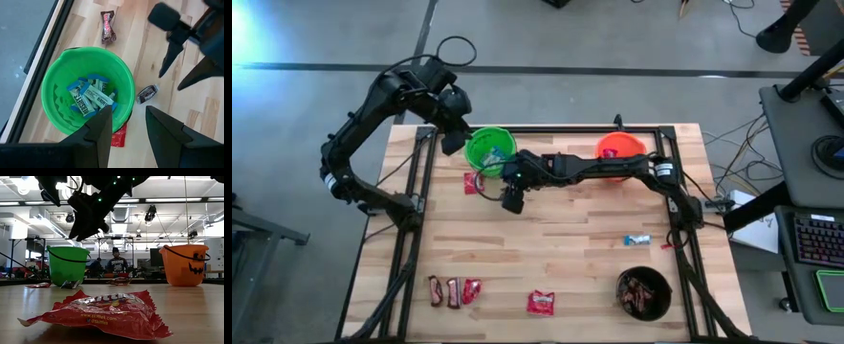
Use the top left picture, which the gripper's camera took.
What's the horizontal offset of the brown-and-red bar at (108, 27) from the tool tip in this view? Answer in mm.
Left by 32 mm

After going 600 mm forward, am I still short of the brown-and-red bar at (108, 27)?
No

